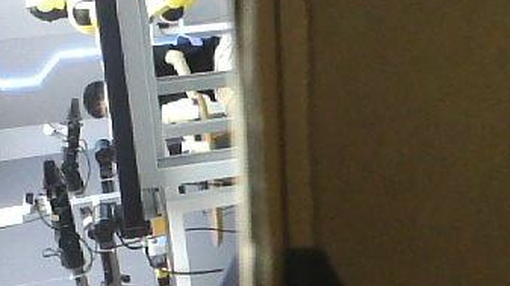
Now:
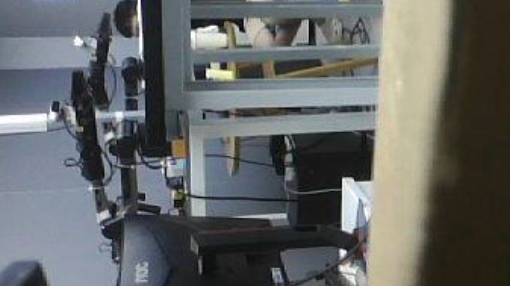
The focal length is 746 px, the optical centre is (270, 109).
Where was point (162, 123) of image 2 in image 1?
[139, 202]
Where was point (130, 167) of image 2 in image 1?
[111, 250]
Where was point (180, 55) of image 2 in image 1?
[151, 132]
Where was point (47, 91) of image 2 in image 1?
[21, 182]
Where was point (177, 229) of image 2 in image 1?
out of view
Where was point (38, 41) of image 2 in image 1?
[9, 133]
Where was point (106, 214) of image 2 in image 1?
out of view
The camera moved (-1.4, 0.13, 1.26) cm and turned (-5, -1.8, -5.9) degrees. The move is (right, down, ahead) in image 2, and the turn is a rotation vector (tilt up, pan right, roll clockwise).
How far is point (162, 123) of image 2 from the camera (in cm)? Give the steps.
Match in image 1: (139, 202)
Lens distortion: small
With the camera's turn undone = (139, 202) rotated by (5, 1.8, 5.9) degrees = (158, 124)
Disparity in x = 158 - 162 = -4 px, too small to triangulate
Depth: about 188.9 cm
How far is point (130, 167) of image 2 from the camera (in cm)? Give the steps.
Match in image 1: (111, 250)
Lens distortion: small
With the camera's turn undone = (111, 250) rotated by (5, 1.8, 5.9) degrees = (127, 167)
Disparity in x = 127 - 130 = -3 px, too small to triangulate
Depth: about 210.9 cm
